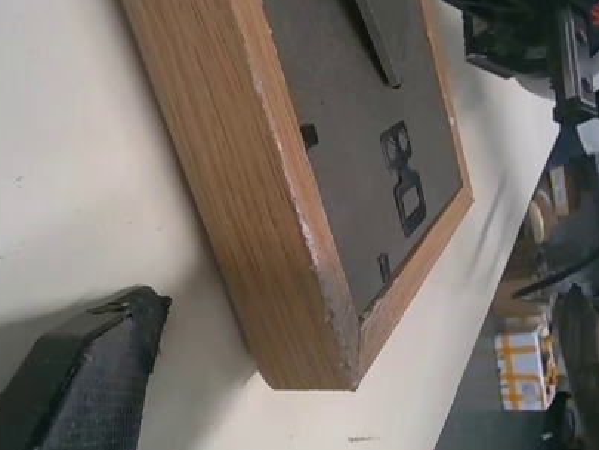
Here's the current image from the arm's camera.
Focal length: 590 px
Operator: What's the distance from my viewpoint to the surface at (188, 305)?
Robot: 10.8 cm from the camera.
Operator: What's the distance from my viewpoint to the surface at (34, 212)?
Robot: 8.7 cm from the camera.
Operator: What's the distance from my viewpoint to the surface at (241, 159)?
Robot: 10.2 cm from the camera.
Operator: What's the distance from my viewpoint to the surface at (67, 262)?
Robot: 9.0 cm from the camera.
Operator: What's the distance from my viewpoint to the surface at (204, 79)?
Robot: 10.0 cm from the camera.
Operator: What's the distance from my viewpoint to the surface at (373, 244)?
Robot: 12.6 cm from the camera.
